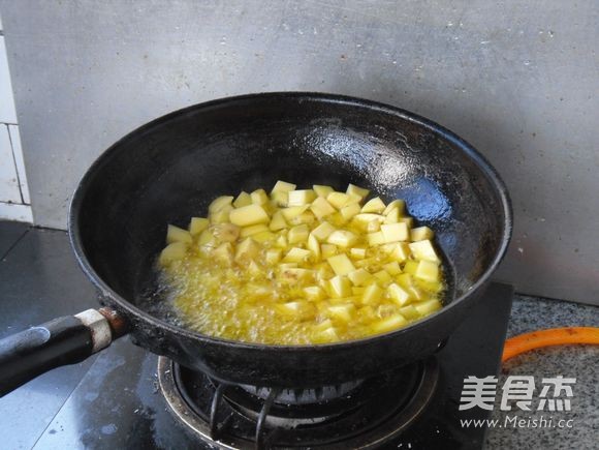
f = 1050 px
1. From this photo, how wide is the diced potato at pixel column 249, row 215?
Approximately 0.015 m.
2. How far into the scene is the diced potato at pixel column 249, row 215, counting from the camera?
Roughly 0.822 m.
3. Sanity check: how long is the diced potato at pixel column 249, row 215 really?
Looks like 0.030 m.
